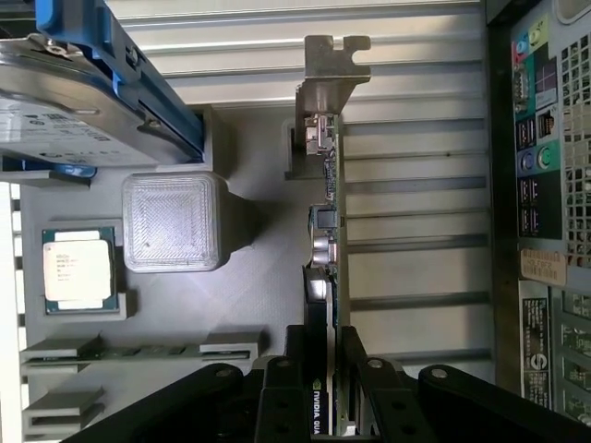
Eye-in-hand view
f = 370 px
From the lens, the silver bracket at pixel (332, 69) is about 0.125m away.
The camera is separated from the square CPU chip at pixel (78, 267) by 0.226m.
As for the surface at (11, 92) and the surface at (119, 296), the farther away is the surface at (119, 296).
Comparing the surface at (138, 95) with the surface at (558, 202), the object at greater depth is the surface at (558, 202).
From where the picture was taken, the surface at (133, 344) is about 0.242m away.
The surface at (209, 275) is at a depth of 0.241m.
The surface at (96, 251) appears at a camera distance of 0.226m.
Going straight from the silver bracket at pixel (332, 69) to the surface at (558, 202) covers 0.147m.
